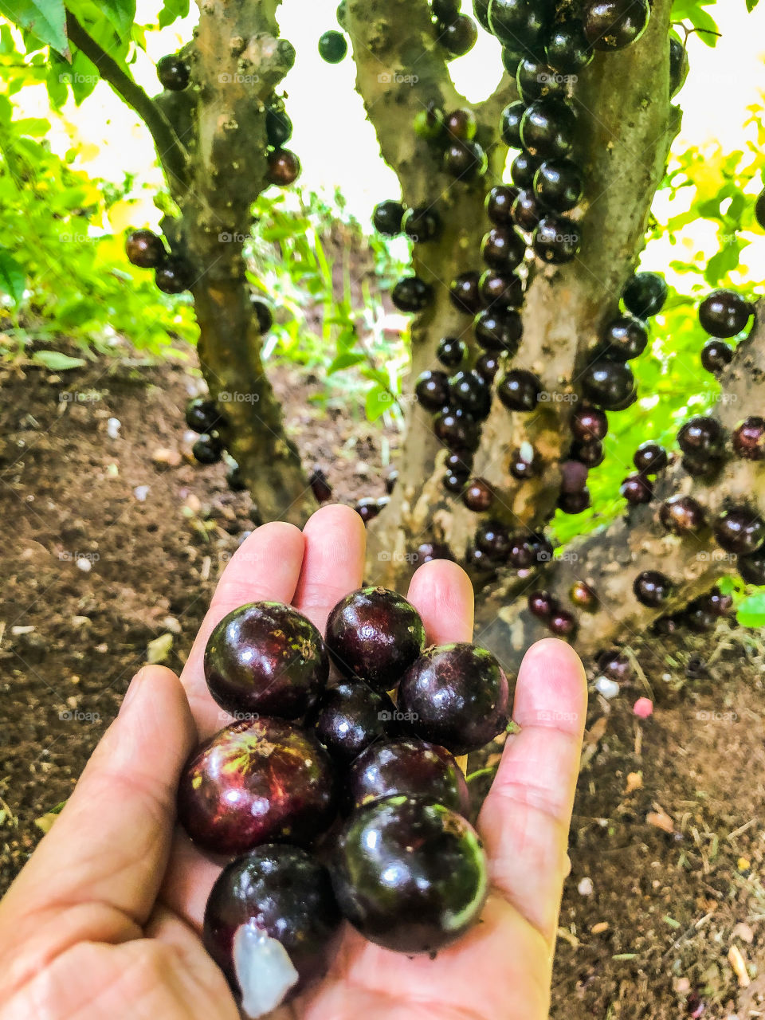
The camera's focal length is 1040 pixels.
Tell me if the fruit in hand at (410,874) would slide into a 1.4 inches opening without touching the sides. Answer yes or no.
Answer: Yes
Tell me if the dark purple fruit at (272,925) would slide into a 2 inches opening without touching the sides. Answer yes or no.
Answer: Yes
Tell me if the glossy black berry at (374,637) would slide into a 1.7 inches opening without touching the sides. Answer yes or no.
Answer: Yes
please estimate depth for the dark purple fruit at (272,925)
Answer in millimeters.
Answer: The depth is 159 millimeters.
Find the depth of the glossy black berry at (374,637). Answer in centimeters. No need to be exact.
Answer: Around 20 centimeters.
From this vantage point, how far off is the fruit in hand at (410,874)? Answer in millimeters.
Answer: Its depth is about 155 millimeters.
